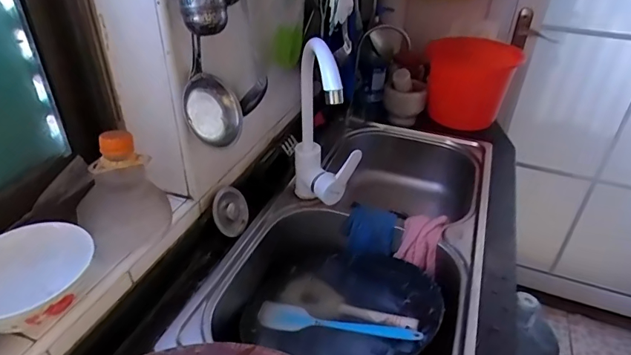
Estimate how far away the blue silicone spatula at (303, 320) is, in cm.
69.5
